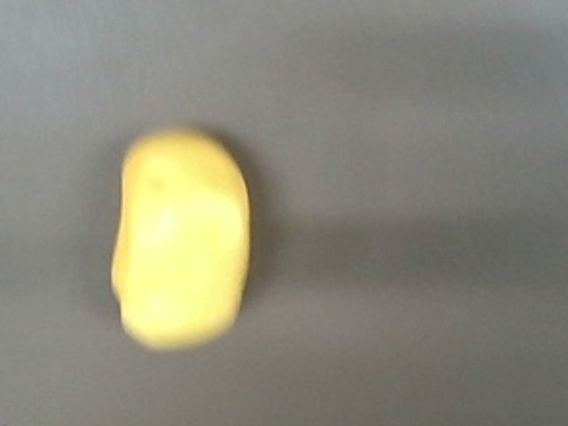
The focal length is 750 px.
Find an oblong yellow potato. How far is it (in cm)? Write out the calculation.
Position in the image: (183, 233)
Edge pixels: (180, 129), (180, 348)
Size in the image = 348 − 129 = 219 px
Physical size ≈ 9.0 cm
Distance from the camera = focal length × physical size / size in the image = 750 × 9.0 / 219 = 30.8 cm
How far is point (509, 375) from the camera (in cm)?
35.9
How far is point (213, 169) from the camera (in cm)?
29.5
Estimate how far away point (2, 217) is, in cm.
34.3
